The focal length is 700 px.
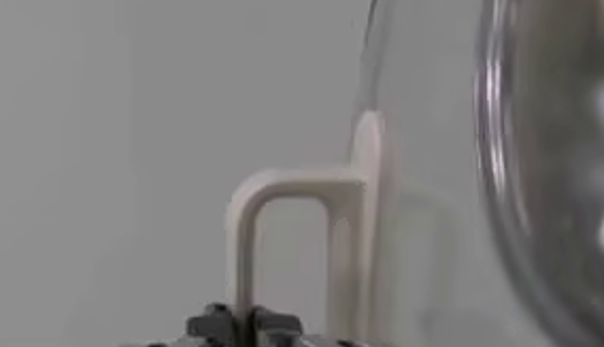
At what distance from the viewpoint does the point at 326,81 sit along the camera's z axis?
0.57 metres

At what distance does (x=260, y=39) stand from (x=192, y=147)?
0.10 m

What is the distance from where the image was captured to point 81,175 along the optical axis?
55.8cm

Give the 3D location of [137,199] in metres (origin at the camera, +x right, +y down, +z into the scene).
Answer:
(-0.137, 0.021, 0.568)

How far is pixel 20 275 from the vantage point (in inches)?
22.37

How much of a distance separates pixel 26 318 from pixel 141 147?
180mm

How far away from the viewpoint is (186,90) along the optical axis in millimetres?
555

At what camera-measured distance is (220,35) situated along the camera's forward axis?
1.800 feet

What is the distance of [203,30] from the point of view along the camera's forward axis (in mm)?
547

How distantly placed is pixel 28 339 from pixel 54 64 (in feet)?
0.78

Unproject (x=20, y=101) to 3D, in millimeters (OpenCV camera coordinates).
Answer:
(-229, -59, 541)

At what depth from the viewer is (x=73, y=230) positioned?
56.6 centimetres

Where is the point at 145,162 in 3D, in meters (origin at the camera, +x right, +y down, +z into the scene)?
(-0.129, -0.009, 0.563)

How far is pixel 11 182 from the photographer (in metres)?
0.55

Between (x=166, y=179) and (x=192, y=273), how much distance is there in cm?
8.3

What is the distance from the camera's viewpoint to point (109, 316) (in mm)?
585

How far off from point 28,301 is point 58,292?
0.03 metres
